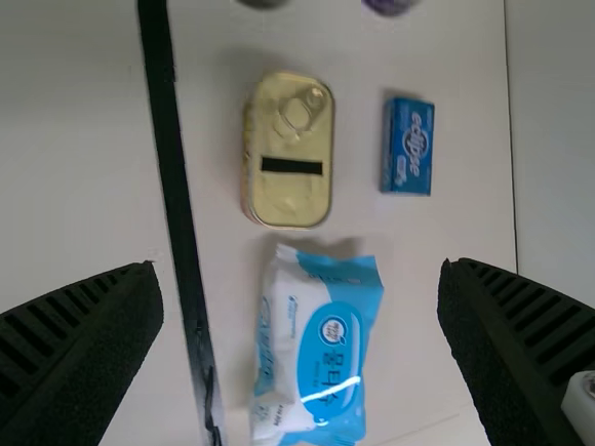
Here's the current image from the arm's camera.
Operator: If you crop this photo from the top edge downward, is the wet wipes pack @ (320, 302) the last of the two to be cut away, compared with the black strip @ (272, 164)?
Robot: yes
Operator: Suppose the picture is drawn on a screen starting at its top row. Which shows up first, the wet wipes pack or the black strip?
Robot: the black strip
